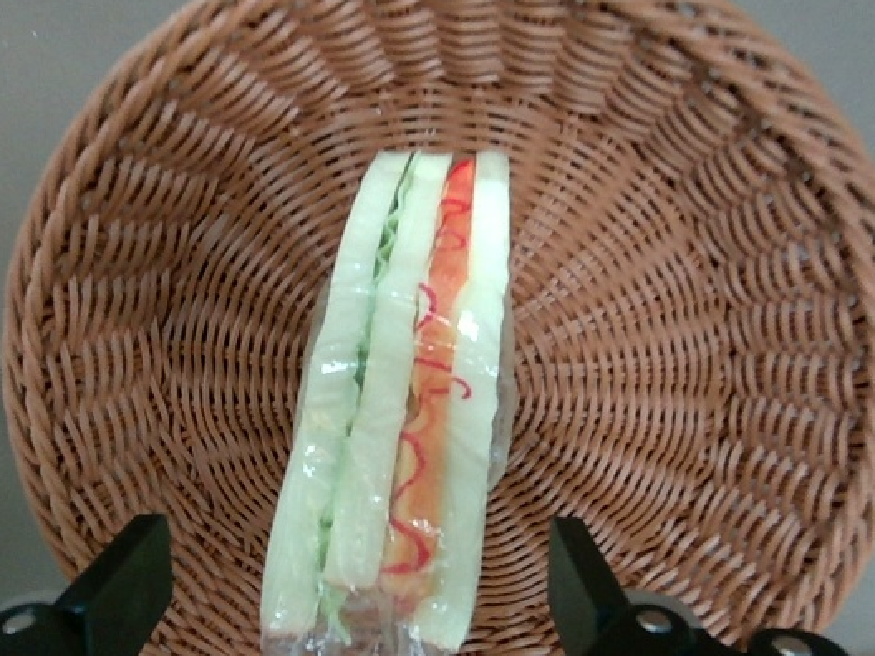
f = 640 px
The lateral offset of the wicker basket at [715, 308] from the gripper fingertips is 13cm right.
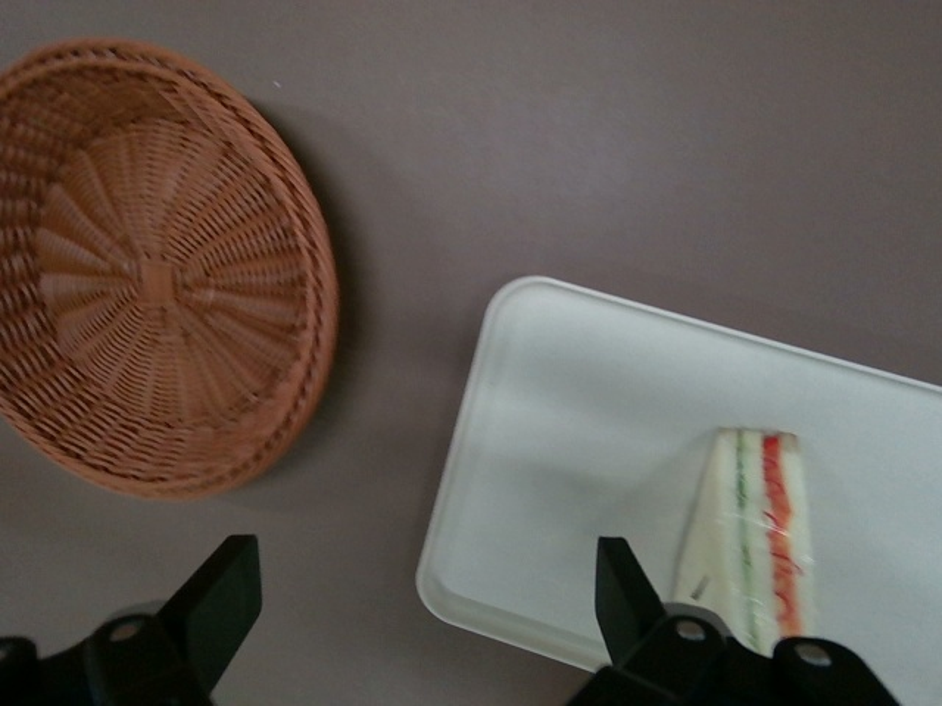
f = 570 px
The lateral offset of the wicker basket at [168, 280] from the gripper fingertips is 20cm left.
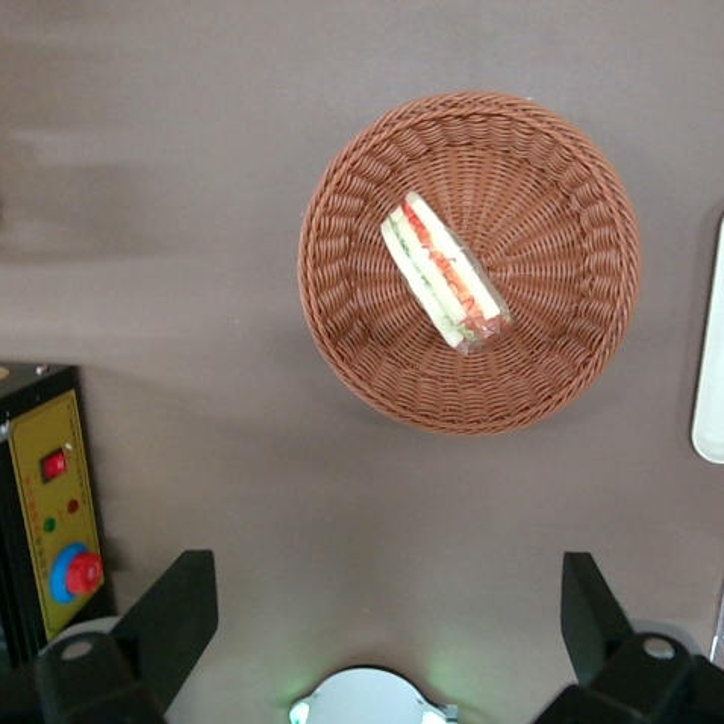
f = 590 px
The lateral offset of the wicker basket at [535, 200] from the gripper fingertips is 10cm right.
